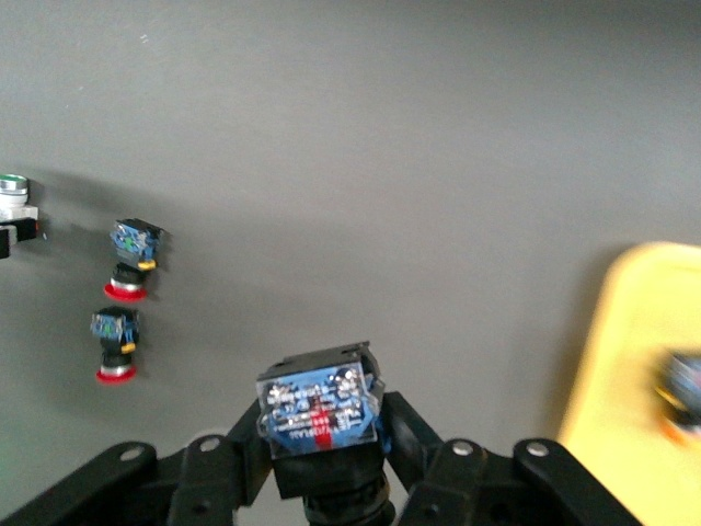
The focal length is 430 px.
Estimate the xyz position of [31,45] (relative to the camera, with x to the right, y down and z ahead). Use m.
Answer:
(-0.314, -0.213, 0.409)

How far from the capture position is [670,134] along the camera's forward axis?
32.4 centimetres

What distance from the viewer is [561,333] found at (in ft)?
1.23

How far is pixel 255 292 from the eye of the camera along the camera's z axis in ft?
1.39

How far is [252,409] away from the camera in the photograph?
0.469ft

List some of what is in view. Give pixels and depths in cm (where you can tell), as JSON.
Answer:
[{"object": "blurred dark button", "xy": [685, 395]}, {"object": "yellow button", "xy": [129, 347], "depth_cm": 44.5}]

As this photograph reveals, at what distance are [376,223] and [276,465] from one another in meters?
0.29

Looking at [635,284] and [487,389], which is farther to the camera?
[487,389]

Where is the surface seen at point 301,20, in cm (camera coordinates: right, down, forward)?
(-4.4, -20.7, 35.6)

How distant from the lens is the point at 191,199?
1.361 feet

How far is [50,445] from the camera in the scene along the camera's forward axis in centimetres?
53.2

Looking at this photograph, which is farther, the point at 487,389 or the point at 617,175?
the point at 487,389

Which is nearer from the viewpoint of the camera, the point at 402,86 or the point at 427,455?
the point at 427,455

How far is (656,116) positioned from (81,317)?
588 millimetres

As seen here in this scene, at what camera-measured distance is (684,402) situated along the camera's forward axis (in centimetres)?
33.8

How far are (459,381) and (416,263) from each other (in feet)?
0.40

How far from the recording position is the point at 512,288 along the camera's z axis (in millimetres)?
375
